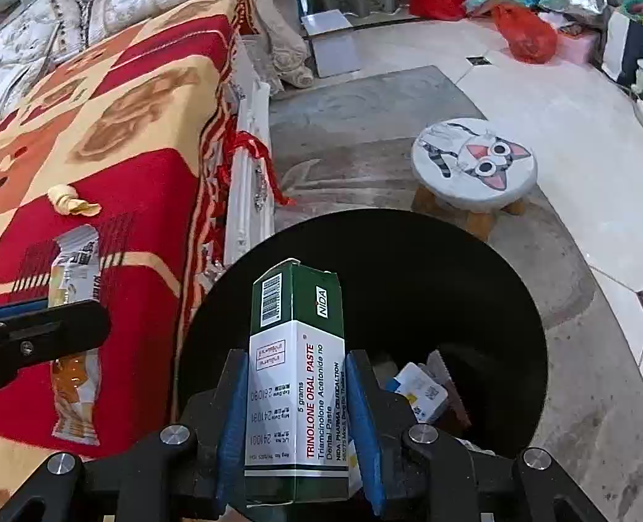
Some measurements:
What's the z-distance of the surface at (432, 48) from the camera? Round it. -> About 141 cm
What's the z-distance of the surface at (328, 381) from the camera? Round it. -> About 11 cm
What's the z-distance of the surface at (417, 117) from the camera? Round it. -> About 110 cm
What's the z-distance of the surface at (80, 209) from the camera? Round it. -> About 29 cm
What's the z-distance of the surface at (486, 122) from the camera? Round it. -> About 76 cm
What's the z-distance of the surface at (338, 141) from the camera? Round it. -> About 108 cm
